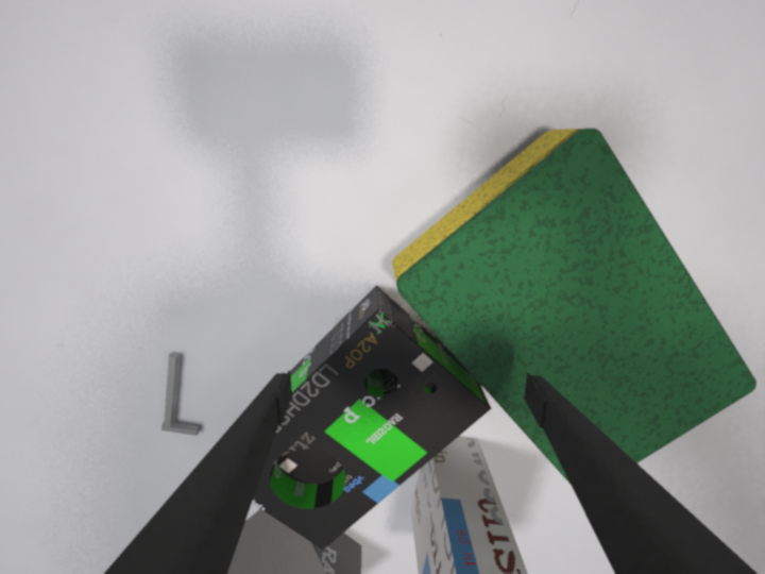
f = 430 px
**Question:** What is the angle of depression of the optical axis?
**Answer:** 71°.

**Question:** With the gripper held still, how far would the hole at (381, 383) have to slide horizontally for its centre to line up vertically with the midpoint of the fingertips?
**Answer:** 0.014 metres.

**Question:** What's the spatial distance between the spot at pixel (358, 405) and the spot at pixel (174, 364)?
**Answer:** 0.074 metres.

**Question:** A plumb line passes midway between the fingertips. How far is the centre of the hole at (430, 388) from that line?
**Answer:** 0.018 metres.

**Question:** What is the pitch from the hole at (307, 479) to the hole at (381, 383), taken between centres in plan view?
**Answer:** 0.049 metres.

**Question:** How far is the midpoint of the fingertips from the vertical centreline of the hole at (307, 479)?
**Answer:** 0.064 metres.

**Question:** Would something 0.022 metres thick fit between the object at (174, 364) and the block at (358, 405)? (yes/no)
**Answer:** No.

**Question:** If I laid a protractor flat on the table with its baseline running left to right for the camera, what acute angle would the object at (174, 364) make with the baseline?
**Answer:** 77°.

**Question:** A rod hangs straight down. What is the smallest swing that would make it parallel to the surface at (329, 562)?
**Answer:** 0°.

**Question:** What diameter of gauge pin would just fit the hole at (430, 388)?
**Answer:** 0.005 metres.

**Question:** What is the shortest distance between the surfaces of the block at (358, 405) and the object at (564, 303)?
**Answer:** 0.004 metres.

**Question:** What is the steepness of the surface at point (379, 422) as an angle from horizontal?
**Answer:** 0°.

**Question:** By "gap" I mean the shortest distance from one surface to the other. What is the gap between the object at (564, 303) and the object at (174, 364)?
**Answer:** 0.090 metres.

